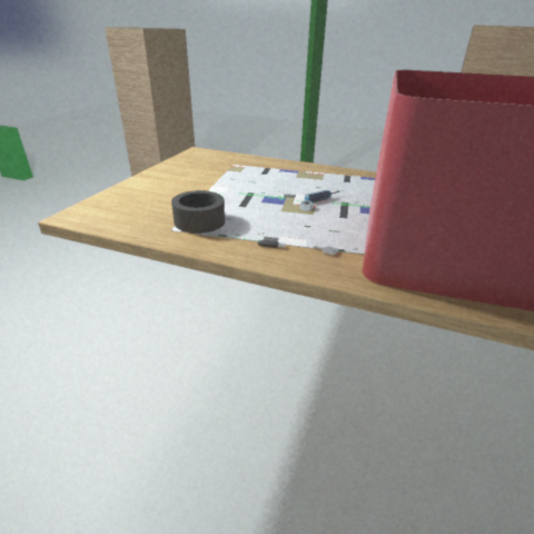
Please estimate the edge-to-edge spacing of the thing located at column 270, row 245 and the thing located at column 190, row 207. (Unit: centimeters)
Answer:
approx. 9.8 cm
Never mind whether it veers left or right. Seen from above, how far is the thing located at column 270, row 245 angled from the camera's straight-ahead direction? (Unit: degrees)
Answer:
approx. 80 degrees
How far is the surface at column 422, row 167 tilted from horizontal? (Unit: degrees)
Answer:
approx. 90 degrees
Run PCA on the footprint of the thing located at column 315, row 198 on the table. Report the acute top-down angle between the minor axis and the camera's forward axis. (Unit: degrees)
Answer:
approx. 32 degrees
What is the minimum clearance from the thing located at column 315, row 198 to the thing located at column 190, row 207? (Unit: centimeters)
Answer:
approx. 19.8 cm
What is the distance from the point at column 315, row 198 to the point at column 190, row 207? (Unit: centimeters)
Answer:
approx. 28.3 cm
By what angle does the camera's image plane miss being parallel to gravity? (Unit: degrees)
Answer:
approx. 33 degrees
